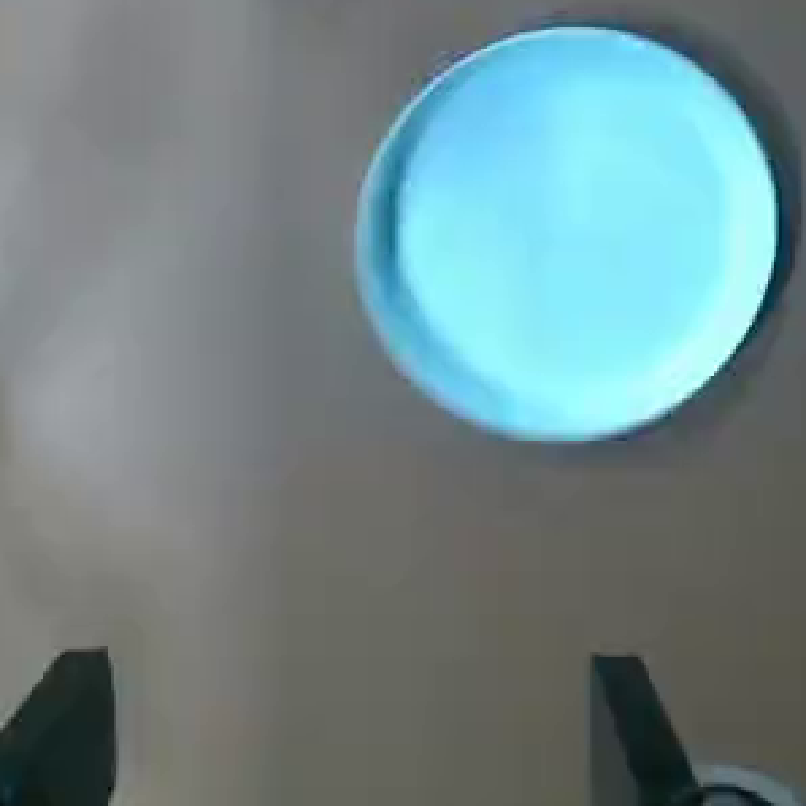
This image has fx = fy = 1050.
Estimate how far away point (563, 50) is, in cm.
45.9
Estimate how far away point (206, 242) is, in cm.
48.9
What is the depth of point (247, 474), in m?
0.519
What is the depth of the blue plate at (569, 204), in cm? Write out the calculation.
True span ≈ 19.0 cm
Edge pixels: (358, 233), (777, 233)
Span in pixels = 777 - 358 = 419 px
Depth = focal length × true span / span in pixels = 1050 × 19.0 / 419 = 47.6 cm
